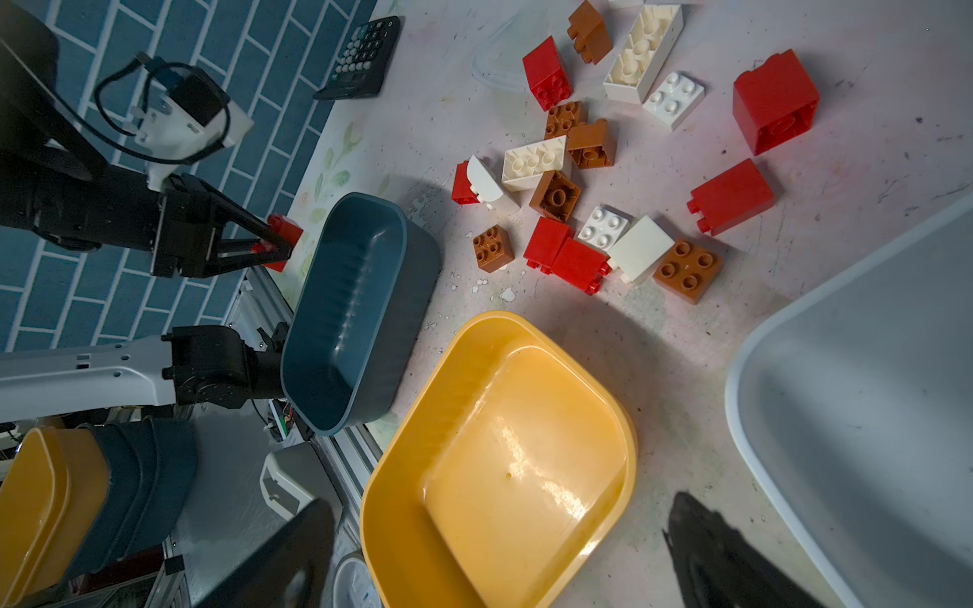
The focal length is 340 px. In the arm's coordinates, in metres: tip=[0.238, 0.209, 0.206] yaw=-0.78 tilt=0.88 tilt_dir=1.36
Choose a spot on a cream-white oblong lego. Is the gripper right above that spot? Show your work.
Cream-white oblong lego: pixel (657, 28)
Going straight down, the gripper lands at: (636, 445)
Offset right in the image ≈ 0.052 m
Offset up in the image ≈ 0.304 m
Image right, in the arm's axes = (cos(yaw), sin(yaw)) = (cos(-0.78), sin(-0.78)) = (0.711, -0.703)
Image up, in the arm's axes = (-sin(yaw), cos(yaw)) = (0.703, 0.711)
Move = offset right × image right + offset up × image up = 0.052 × (0.711, -0.703) + 0.304 × (0.703, 0.711) = (0.251, 0.180) m
New position = tip + move = (0.238, 0.209) + (0.251, 0.180) = (0.489, 0.389) m
Distance to move = √(0.251² + 0.180²) = 0.309 m
Lined up (within 0.02 m)? 0.309 ≥ 0.02, so no
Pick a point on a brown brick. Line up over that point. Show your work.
Brown brick: pixel (491, 245)
Going straight down, the gripper lands at: (636, 445)
Offset right in the image ≈ -0.109 m
Offset up in the image ≈ 0.167 m
Image right, in the arm's axes = (cos(yaw), sin(yaw)) = (cos(-0.78), sin(-0.78)) = (0.711, -0.703)
Image up, in the arm's axes = (-sin(yaw), cos(yaw)) = (0.703, 0.711)
Move = offset right × image right + offset up × image up = -0.109 × (0.711, -0.703) + 0.167 × (0.703, 0.711) = (0.040, 0.195) m
New position = tip + move = (0.238, 0.209) + (0.040, 0.195) = (0.278, 0.404) m
Distance to move = √(0.040² + 0.195²) = 0.199 m
Lined up already (within 0.02 m)? 0.199 ≥ 0.02, so no
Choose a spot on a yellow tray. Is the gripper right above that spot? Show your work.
Yellow tray: pixel (498, 492)
Going straight down, the gripper lands at: (636, 445)
Offset right in the image ≈ -0.121 m
Offset up in the image ≈ -0.042 m
Image right, in the arm's axes = (cos(yaw), sin(yaw)) = (cos(-0.78), sin(-0.78)) = (0.711, -0.703)
Image up, in the arm's axes = (-sin(yaw), cos(yaw)) = (0.703, 0.711)
Move = offset right × image right + offset up × image up = -0.121 × (0.711, -0.703) + (-0.042) × (0.703, 0.711) = (-0.116, 0.055) m
New position = tip + move = (0.238, 0.209) + (-0.116, 0.055) = (0.122, 0.264) m
Distance to move = √((-0.116)² + 0.055²) = 0.128 m
Lined up (within 0.02 m)? 0.128 ≥ 0.02, so no
